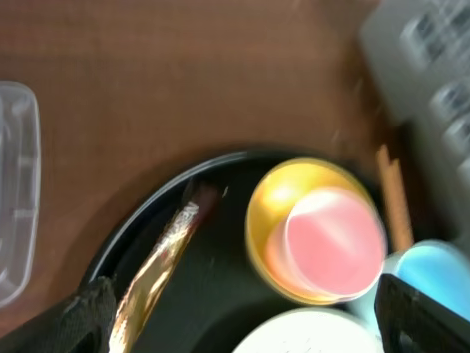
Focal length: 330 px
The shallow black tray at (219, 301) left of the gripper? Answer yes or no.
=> Yes.
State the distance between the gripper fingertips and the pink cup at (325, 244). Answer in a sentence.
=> The straight-line distance between the gripper tips and the pink cup at (325, 244) is 155mm.
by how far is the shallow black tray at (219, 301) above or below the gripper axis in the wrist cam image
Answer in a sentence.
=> The TCP, moving up or down in the tool frame to center on the shallow black tray at (219, 301), needs to go 146mm down.
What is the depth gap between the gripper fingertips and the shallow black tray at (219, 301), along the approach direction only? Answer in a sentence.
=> The gripper's remaining advance to be level with the shallow black tray at (219, 301) is 134mm.
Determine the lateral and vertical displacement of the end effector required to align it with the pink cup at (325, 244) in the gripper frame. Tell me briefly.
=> Shift 56mm right and 76mm down.
